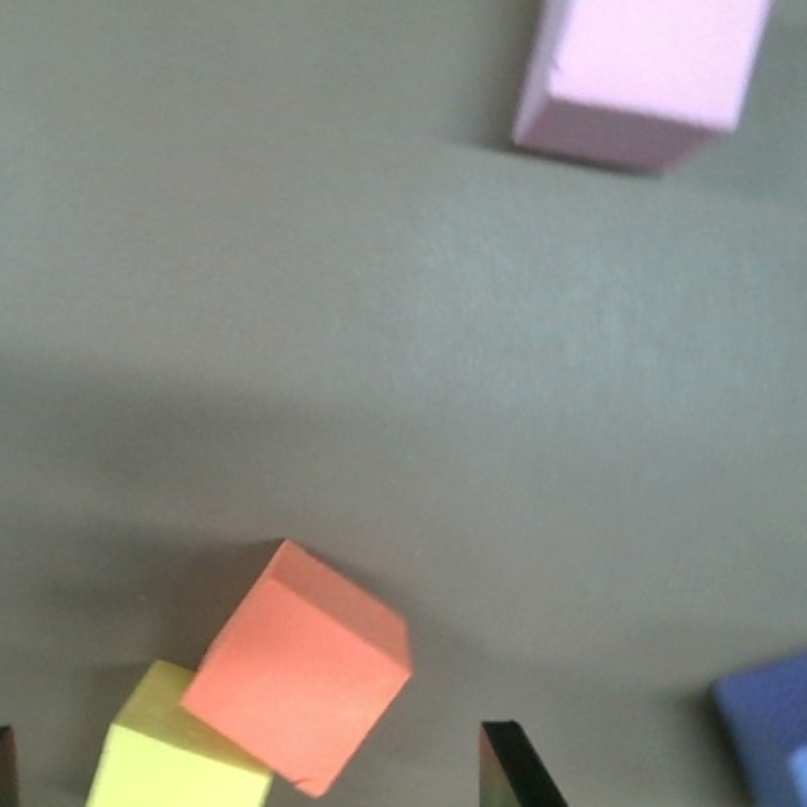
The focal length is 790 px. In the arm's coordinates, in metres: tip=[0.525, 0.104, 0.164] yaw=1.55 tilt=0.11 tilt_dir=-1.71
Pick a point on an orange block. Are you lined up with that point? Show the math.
Orange block: pixel (299, 665)
Where the gripper would land: (305, 578)
Offset right in the image ≈ -0.001 m
Offset up in the image ≈ -0.028 m
Image right, in the arm's axes = (cos(yaw), sin(yaw)) = (cos(1.55), sin(1.55)) = (0.021, 1.000)
Image up, in the arm's axes = (-sin(yaw), cos(yaw)) = (-1.000, 0.021)
Move = offset right · image right + offset up · image up = -0.001 · (0.021, 1.000) + (-0.028) · (-1.000, 0.021) = (0.028, -0.002) m
Goal = tip + move = (0.525, 0.104) + (0.028, -0.002) = (0.553, 0.102) m
Length of the move = √(0.028² + (-0.002)²) = 0.028 m
Lined up (within 0.02 m)? 0.028 ≥ 0.02, so no
